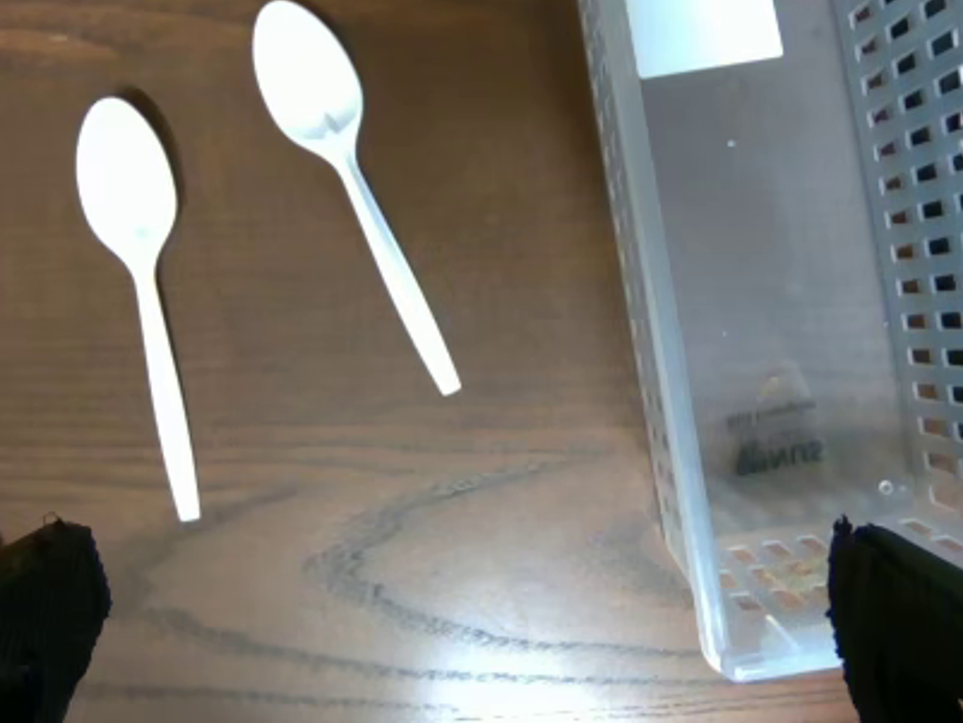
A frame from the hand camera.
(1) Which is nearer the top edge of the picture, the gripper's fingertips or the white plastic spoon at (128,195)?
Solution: The white plastic spoon at (128,195)
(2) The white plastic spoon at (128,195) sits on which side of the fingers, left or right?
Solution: Left
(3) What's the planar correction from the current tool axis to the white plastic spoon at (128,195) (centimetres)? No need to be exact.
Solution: 13 cm to the left / 3 cm down
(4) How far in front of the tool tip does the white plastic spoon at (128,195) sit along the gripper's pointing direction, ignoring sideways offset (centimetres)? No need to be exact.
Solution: 22 cm
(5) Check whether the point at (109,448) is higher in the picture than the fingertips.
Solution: Yes
